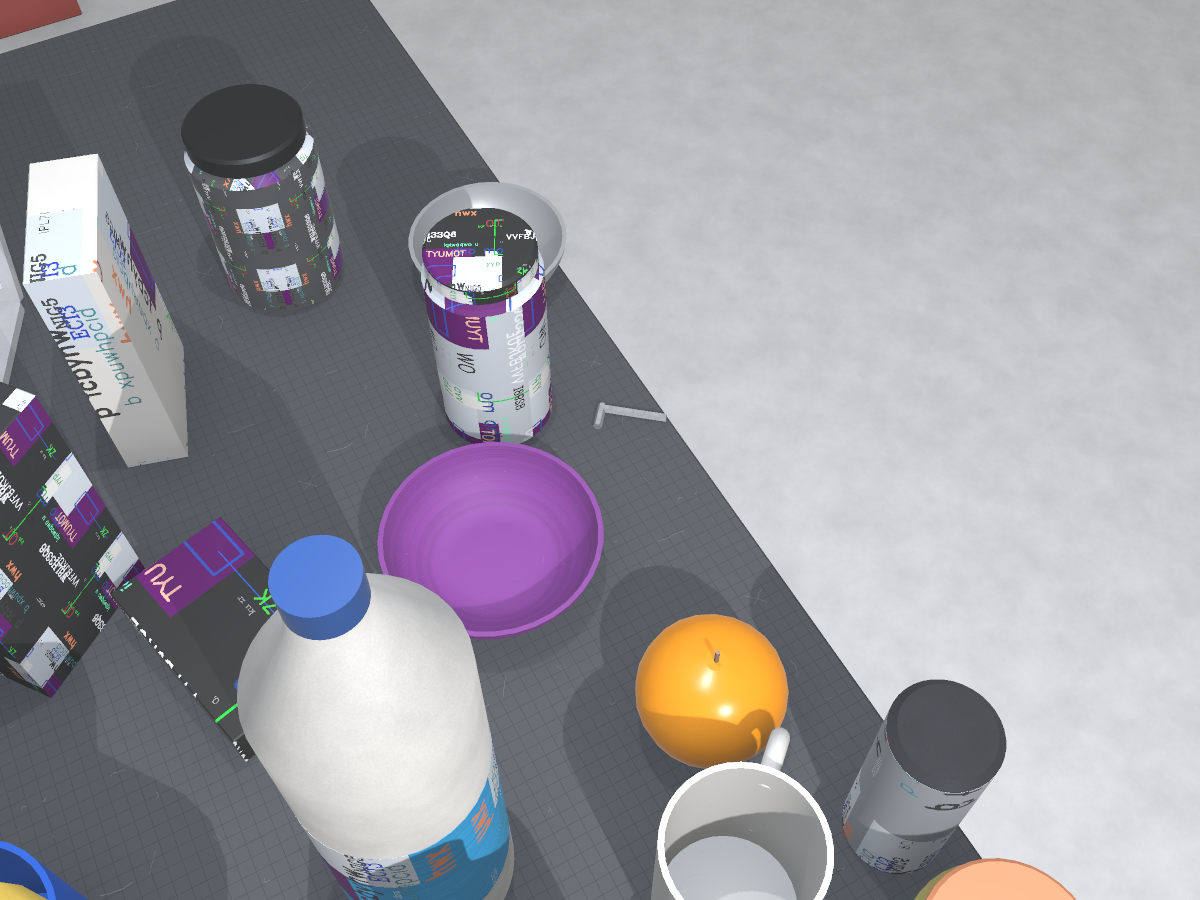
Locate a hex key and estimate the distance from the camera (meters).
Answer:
(624, 412), 0.807 meters

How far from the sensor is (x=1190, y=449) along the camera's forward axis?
1.693m

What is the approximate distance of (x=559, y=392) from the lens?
32.35 inches

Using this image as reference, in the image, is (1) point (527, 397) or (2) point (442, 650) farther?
(1) point (527, 397)

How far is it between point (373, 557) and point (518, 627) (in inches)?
4.69

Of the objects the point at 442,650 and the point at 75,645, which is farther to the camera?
the point at 75,645

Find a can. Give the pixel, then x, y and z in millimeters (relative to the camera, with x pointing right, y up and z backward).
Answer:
[922, 775], at (141, -142, -535)

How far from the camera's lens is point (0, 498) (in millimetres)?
602

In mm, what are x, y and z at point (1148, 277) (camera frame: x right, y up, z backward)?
(839, 264, -1875)

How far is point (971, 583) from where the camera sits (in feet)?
5.170

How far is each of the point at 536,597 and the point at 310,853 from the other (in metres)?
0.189

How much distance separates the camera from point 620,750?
2.230 ft

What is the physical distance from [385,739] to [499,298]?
31.5 cm

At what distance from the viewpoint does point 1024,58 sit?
217.3 centimetres

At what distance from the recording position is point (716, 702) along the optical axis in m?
0.620

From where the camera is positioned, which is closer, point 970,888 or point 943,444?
point 970,888

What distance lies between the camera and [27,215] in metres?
0.673

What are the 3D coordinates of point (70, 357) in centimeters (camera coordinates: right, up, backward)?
(-30.1, 5.3, -69.7)

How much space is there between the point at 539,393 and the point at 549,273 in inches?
4.36
